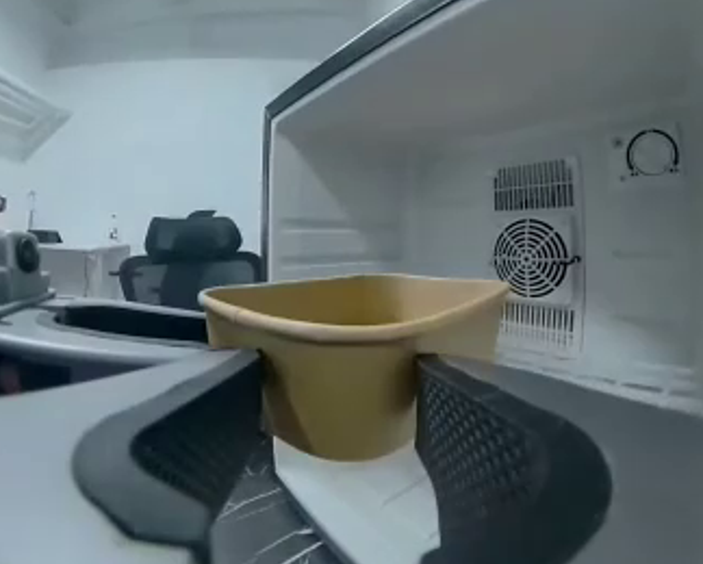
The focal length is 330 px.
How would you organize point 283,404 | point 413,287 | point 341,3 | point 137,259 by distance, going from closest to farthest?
point 283,404 < point 413,287 < point 137,259 < point 341,3

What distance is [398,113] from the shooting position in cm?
26.9

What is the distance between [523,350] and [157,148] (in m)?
2.90

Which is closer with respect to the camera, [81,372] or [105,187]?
[81,372]

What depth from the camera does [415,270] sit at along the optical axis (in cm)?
45.8

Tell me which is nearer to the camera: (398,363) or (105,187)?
(398,363)

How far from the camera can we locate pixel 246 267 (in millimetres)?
1279

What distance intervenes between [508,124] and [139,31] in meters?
3.46

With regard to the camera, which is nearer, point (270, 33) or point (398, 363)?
point (398, 363)

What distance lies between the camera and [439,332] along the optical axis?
4.91 inches

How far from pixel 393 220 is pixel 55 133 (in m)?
3.37

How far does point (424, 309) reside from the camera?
21.9 centimetres

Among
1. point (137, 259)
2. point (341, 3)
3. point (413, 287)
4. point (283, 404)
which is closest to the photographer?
point (283, 404)

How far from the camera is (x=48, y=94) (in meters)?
2.01

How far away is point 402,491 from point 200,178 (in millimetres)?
2647

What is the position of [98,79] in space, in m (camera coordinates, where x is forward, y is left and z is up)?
(2.096, 2.299, 1.685)

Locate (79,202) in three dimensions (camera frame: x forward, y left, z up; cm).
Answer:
(223.4, 230.8, 55.1)

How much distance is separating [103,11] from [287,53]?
197.0cm

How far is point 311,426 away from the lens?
4.98 inches

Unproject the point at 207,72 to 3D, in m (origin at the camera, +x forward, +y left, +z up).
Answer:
(2.290, 1.268, 1.752)

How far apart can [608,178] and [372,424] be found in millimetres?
299

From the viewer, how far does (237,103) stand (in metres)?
2.38

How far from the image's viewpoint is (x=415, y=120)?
0.941 feet
